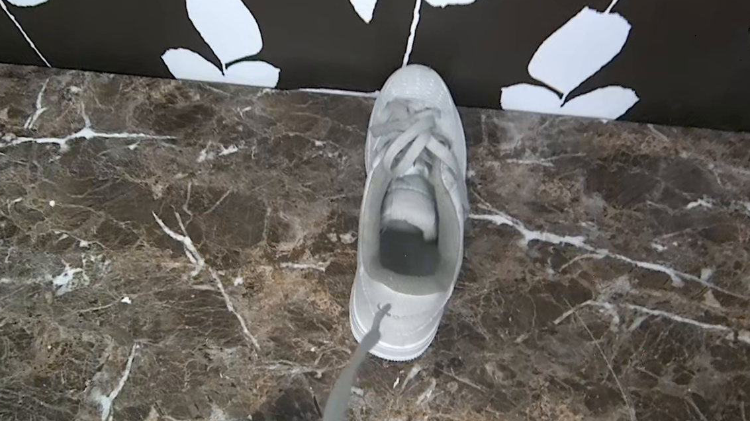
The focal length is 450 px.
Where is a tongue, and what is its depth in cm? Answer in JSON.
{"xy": [410, 196], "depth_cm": 34.8}
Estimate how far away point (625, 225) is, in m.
0.429
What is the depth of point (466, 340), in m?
0.381
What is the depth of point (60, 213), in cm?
44.1
